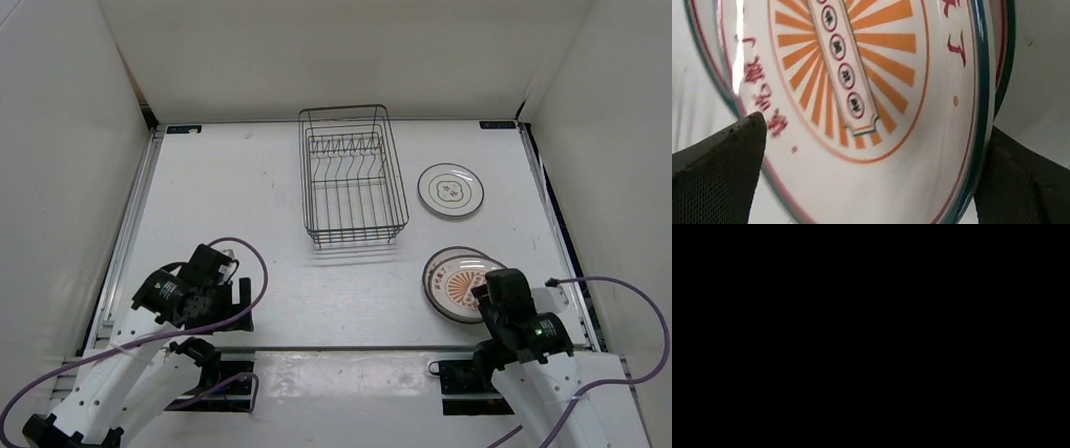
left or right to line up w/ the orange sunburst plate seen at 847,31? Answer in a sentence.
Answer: For the orange sunburst plate seen at 847,31, it's left.
